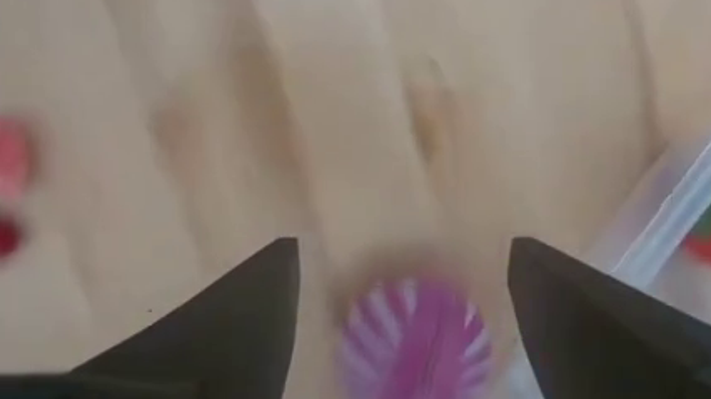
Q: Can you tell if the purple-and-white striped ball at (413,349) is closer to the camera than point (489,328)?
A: yep
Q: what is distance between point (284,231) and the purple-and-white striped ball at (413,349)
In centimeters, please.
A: 6.4 centimeters
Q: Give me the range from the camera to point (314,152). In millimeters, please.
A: 201 millimeters
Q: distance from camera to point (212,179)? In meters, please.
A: 0.201 meters
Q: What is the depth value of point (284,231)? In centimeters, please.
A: 20.8 centimeters
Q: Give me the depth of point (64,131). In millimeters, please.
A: 194 millimeters
